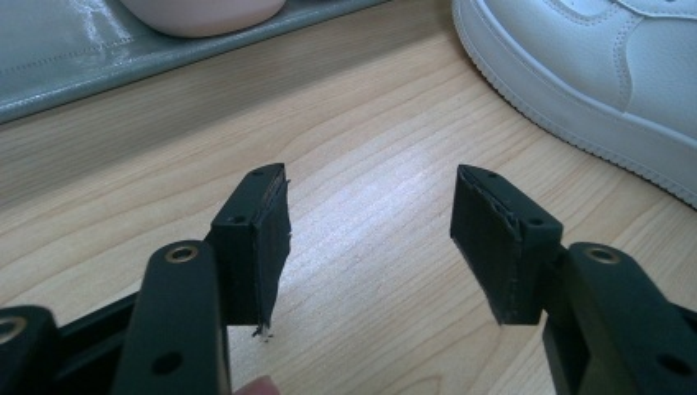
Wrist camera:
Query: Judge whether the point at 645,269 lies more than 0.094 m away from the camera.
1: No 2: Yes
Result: 2: Yes
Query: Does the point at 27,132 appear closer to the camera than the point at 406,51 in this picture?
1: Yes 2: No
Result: 1: Yes
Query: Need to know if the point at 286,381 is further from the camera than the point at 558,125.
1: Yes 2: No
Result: 2: No
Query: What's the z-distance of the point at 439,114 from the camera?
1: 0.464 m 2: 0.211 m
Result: 2: 0.211 m
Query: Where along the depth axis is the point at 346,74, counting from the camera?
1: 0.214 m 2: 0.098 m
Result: 1: 0.214 m
